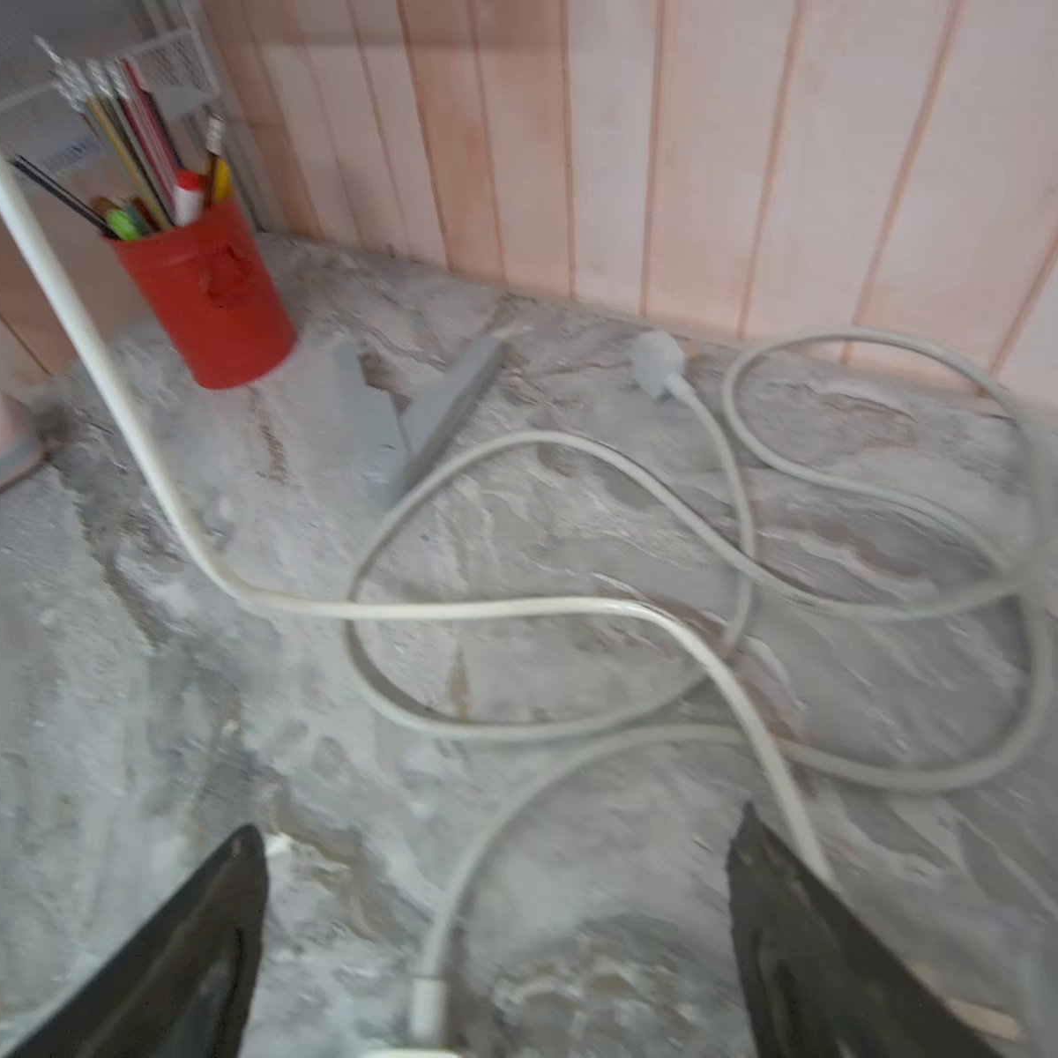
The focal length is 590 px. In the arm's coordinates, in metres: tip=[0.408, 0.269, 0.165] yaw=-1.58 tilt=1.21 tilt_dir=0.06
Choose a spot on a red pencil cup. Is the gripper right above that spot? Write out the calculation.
Red pencil cup: pixel (206, 292)
Spot straight below the gripper: (580, 989)
Offset right in the picture ≈ -0.228 m
Offset up in the picture ≈ 0.363 m
Picture right, in the arm's axes = (cos(yaw), sin(yaw)) = (cos(-1.58), sin(-1.58)) = (-0.009, -1.000)
Picture up, in the arm's axes = (-sin(yaw), cos(yaw)) = (1.000, -0.009)
Move = offset right × picture right + offset up × picture up = -0.228 × (-0.009, -1.000) + 0.363 × (1.000, -0.009) = (0.365, 0.225) m
Target = tip + move = (0.408, 0.269) + (0.365, 0.225) = (0.773, 0.494) m
Length of the move = √(0.365² + 0.225²) = 0.429 m
Lined up (within 0.02 m)? 0.429 ≥ 0.02, so no
